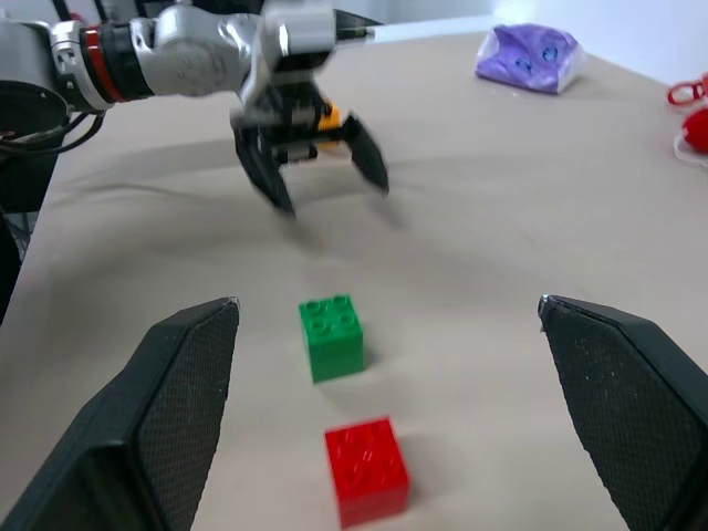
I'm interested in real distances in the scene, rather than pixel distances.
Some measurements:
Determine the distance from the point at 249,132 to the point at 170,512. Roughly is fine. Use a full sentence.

From the point at 249,132 to the point at 170,512 it is 12 inches.

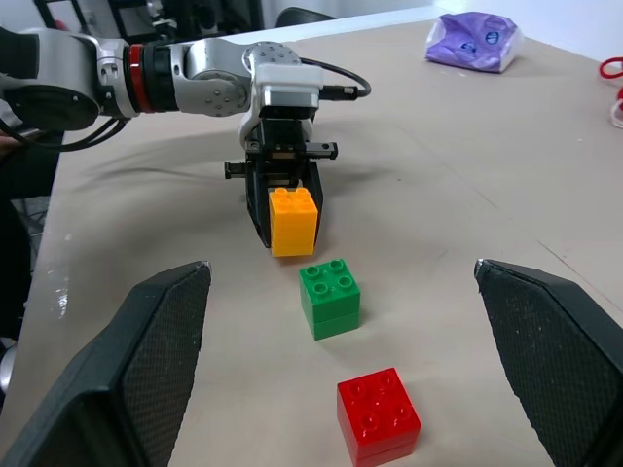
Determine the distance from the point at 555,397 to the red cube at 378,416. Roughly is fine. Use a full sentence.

From the point at 555,397 to the red cube at 378,416 it is 4 inches.

